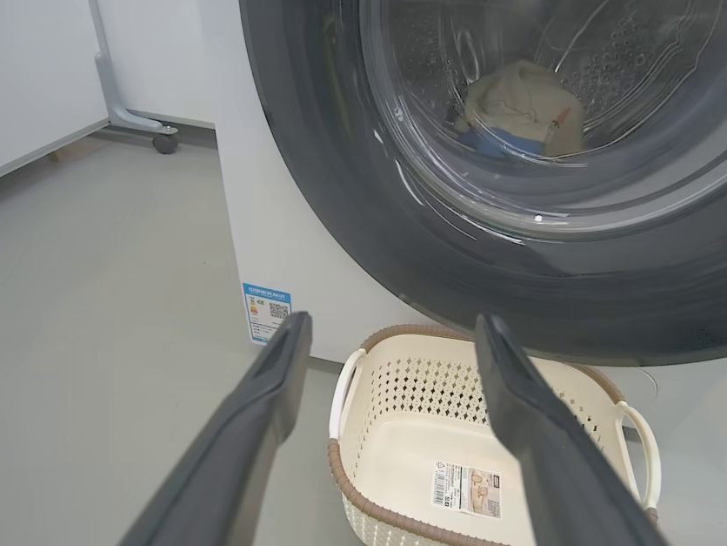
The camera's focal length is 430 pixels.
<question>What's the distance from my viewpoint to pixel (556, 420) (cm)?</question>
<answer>6.9 centimetres</answer>
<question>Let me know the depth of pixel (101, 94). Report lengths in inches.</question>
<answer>41.3 inches</answer>
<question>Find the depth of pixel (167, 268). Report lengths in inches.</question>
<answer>30.2 inches</answer>
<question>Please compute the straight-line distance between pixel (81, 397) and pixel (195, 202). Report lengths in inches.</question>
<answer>19.5 inches</answer>
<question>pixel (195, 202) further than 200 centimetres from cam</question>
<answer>no</answer>
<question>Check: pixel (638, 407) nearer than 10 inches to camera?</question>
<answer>no</answer>
